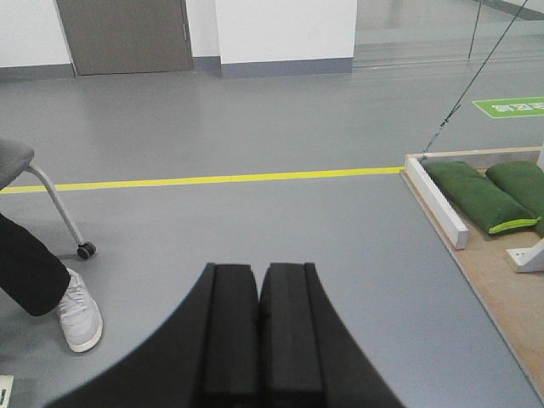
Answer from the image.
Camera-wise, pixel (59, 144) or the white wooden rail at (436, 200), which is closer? Going with the white wooden rail at (436, 200).
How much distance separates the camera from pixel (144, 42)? The camera is 3.17 meters from pixel (144, 42).
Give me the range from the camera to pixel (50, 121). I'd say 2.56 meters.
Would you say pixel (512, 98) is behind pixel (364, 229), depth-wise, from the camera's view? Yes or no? yes
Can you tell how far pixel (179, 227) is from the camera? 1.60 meters, roughly.
